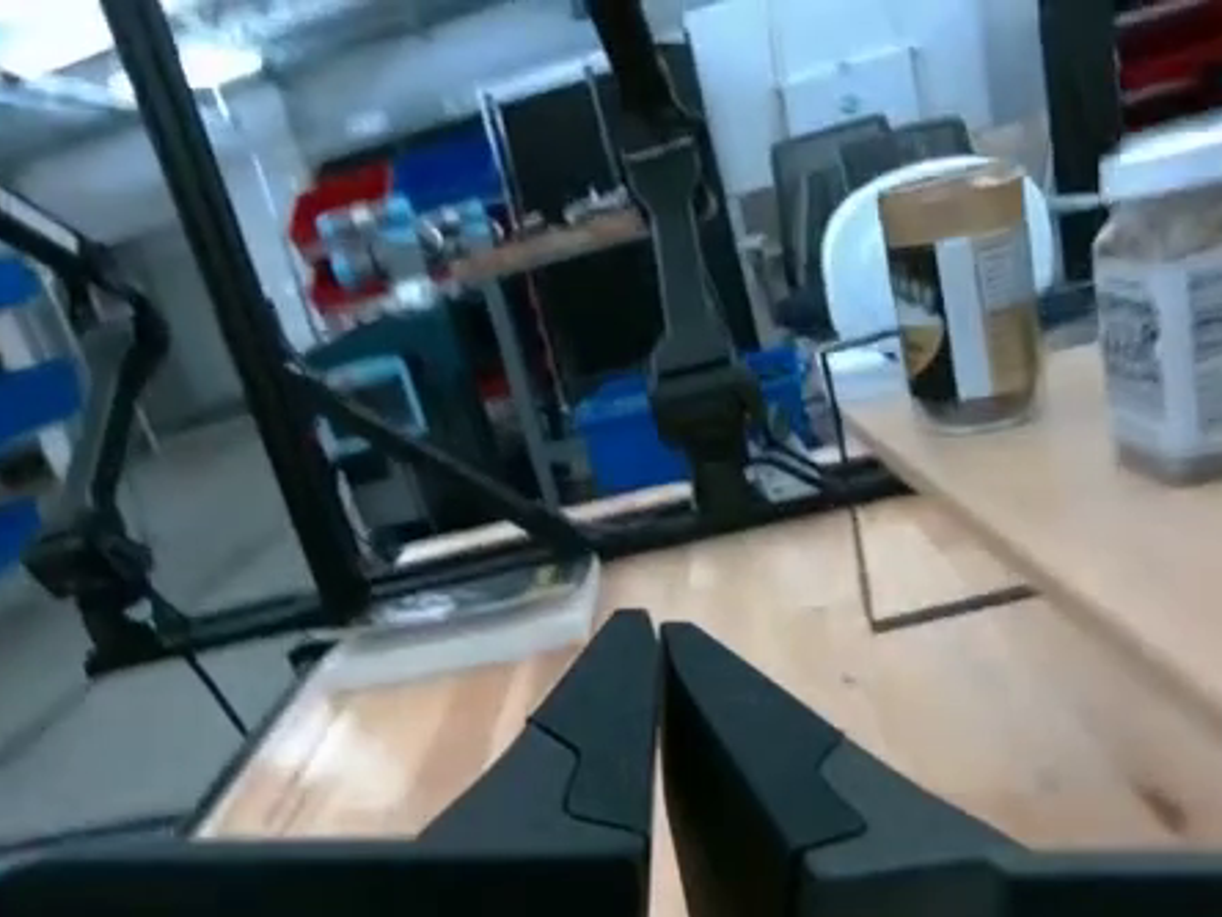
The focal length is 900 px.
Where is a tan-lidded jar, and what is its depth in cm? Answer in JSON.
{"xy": [950, 216], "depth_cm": 37.0}
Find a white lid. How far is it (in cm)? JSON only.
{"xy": [1209, 150], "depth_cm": 25.8}
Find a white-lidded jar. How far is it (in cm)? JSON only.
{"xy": [1195, 243], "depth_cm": 26.7}
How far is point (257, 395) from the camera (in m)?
0.760
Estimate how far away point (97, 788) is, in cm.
229.3
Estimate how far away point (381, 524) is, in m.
3.004
